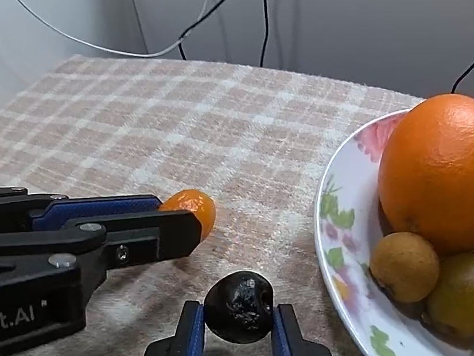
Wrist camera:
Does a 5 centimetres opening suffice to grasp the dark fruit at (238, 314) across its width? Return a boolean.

true

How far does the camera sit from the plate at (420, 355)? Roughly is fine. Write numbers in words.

ten centimetres

